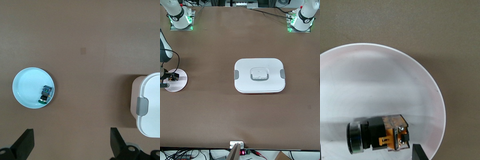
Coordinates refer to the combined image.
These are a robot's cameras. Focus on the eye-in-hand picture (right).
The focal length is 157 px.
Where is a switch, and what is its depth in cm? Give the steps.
Pixel: (377, 138)
Edges: (346, 137), (408, 131)
Size in the image = sqrt((408 - 346)^2 + (137 - 131)^2) = 62 px
Real size ≈ 6.6 cm
Depth = focal length * real size / size in the image = 157 * 6.6 / 62 = 16.7 cm
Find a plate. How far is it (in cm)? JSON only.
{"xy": [364, 82], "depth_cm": 18.4}
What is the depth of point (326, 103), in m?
0.191
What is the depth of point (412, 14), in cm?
16.7
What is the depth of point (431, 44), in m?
0.175
